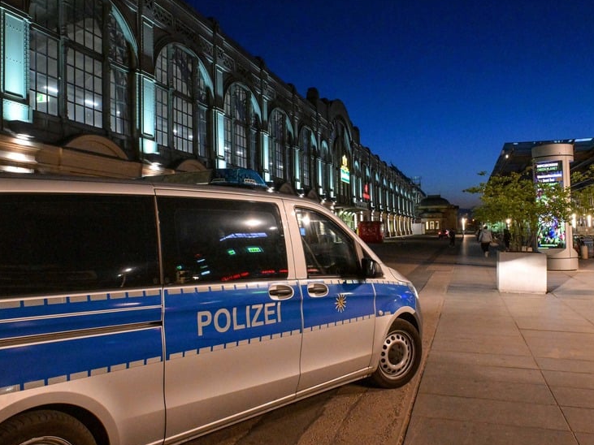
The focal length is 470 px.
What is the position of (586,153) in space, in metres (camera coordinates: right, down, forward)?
(13.25, -3.14, 20.81)

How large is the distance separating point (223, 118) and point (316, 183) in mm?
18018

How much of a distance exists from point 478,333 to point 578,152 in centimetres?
1781

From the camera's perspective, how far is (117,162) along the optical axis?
61.9 feet

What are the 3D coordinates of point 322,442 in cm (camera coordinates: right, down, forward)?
(19, 167, 360)

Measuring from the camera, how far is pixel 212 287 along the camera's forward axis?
10.2ft

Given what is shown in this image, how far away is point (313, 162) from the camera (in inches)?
1759

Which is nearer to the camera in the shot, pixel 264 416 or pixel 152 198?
pixel 152 198

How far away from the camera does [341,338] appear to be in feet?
13.0

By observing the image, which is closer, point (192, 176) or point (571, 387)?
point (571, 387)

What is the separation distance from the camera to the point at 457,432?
366 cm

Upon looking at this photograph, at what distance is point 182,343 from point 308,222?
1.60 meters

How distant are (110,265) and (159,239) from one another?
1.12 ft

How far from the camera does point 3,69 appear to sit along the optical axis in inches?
586

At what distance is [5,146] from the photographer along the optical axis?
1486cm

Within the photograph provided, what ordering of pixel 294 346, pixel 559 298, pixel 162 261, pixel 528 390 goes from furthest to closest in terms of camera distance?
pixel 559 298, pixel 528 390, pixel 294 346, pixel 162 261

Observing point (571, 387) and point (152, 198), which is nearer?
point (152, 198)

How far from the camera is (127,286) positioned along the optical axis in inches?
109

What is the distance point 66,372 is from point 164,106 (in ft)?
74.5

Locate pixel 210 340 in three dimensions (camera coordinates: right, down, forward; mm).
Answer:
(-552, 752, 3039)

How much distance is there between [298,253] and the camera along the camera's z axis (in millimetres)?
3762

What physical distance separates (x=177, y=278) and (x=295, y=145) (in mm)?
37339

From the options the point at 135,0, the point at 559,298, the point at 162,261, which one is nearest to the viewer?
the point at 162,261
